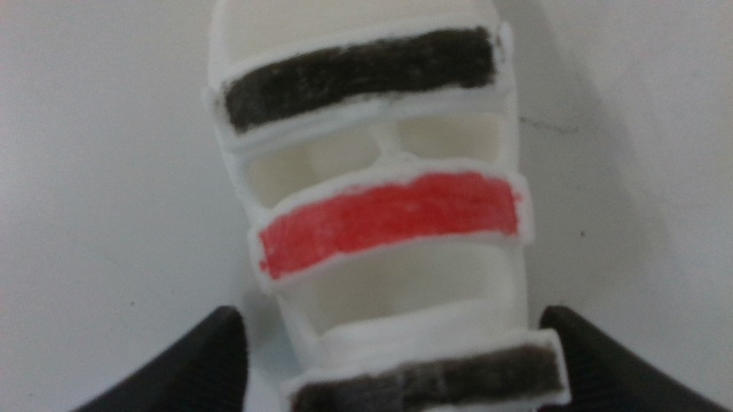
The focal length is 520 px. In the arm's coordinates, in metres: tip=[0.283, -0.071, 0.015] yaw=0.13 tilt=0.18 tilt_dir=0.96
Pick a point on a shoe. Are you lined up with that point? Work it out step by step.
Shoe: at (378, 218)
Spot straight below the gripper: (384, 329)
Error right in the picture ≈ -0.008 m
Error up in the picture ≈ 0.039 m
Picture right, in the arm's axes = (cos(yaw), sin(yaw)) = (cos(0.13), sin(0.13)) = (0.992, 0.130)
Picture up, in the arm's axes = (-sin(yaw), cos(yaw)) = (-0.130, 0.992)
Move = error right * picture right + error up * picture up = -0.008 * (0.992, 0.130) + 0.039 * (-0.130, 0.992) = (-0.013, 0.038) m
New position = tip + move = (0.283, -0.071) + (-0.013, 0.038) = (0.270, -0.033) m
Distance to move = sqrt((-0.013)^2 + 0.038^2) = 0.040 m
Lined up (within 0.02 m)? 0.040 >= 0.02, so no
